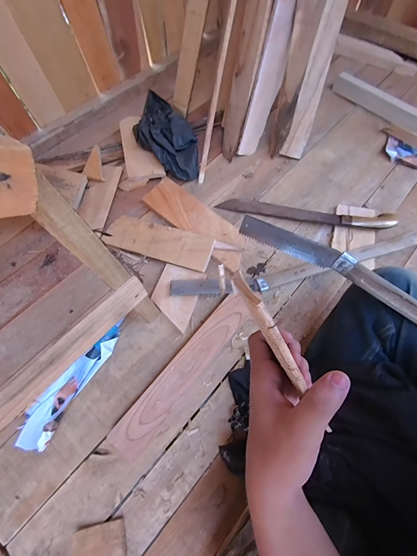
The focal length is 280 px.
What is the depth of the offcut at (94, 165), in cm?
71.6
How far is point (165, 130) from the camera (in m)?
0.700
